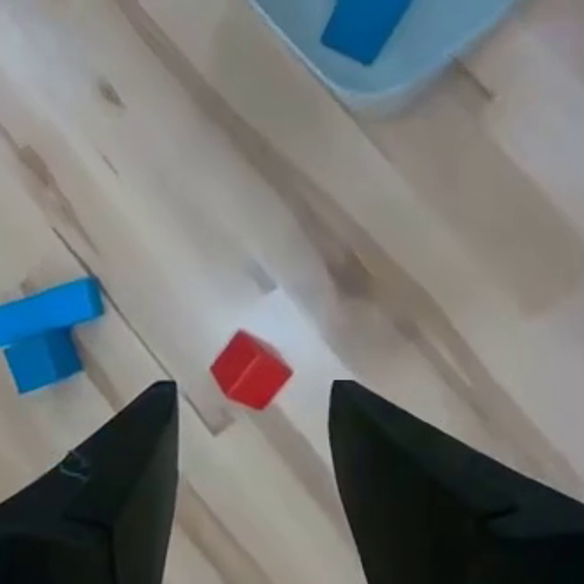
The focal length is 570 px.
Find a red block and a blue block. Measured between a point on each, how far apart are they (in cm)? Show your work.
Red block: at (252, 372), depth ≈ 32.4 cm
Blue block: at (64, 306), depth ≈ 34.8 cm
Difference across the image ≈ 11.9 cm
Depth difference = 34.8 - 32.4 = 2.4 cm
Distance = √(difference across the image² + depth difference²) = √(11.9² + 2.4²) = 12.1 cm
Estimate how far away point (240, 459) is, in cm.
33.9
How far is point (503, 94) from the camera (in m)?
0.28
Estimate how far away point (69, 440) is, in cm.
37.3
